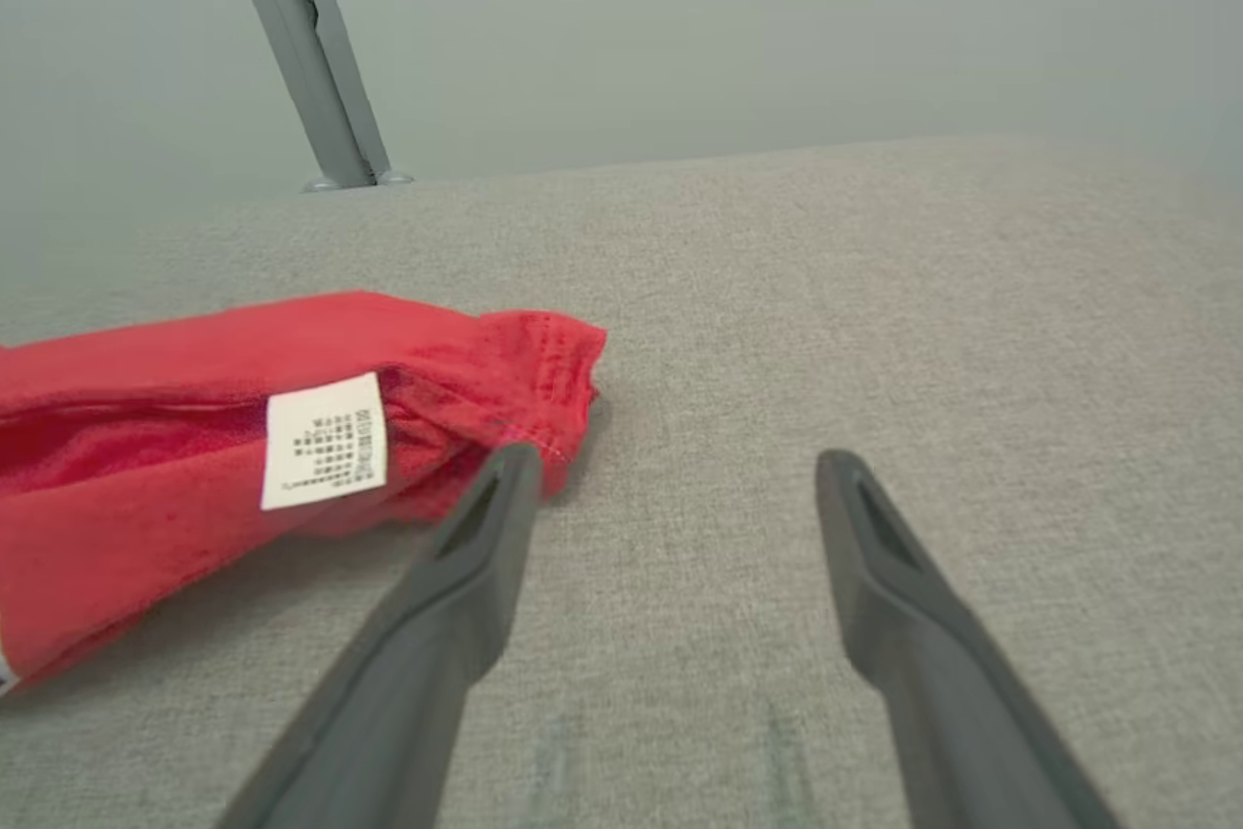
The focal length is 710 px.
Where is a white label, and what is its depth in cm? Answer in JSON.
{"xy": [326, 439], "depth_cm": 15.4}
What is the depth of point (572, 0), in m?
0.562
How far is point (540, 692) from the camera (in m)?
0.161
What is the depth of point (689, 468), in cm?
20.7
